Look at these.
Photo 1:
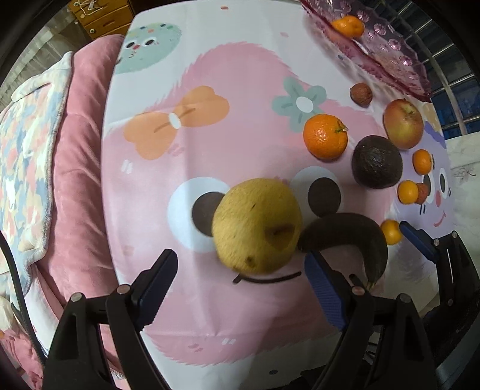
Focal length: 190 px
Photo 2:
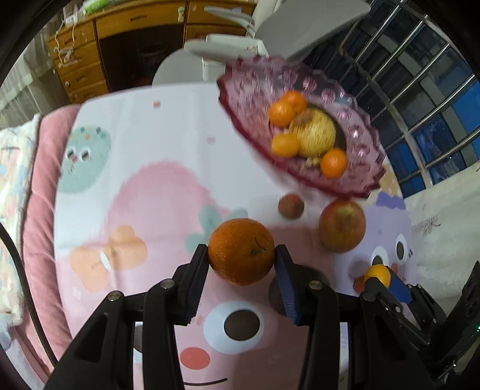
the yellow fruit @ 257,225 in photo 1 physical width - 6.3 centimeters
